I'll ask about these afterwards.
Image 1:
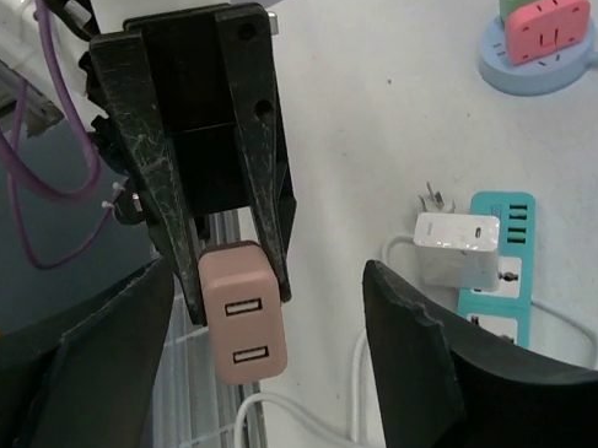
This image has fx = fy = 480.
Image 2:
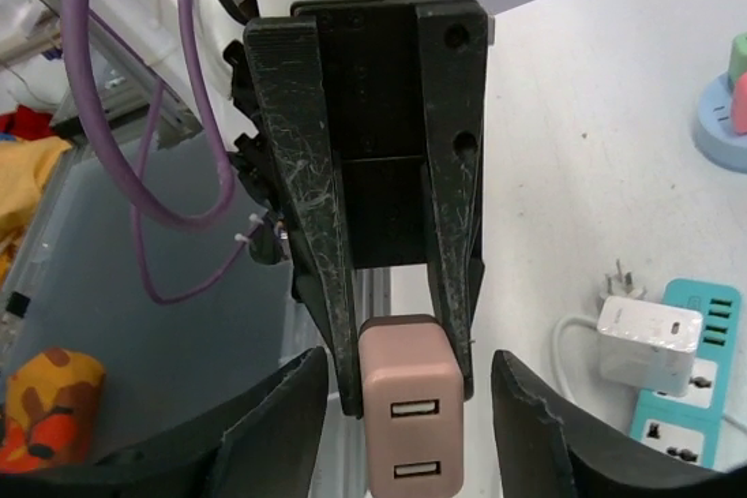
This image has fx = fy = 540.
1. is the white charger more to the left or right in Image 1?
Right
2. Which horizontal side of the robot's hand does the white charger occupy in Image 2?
Right
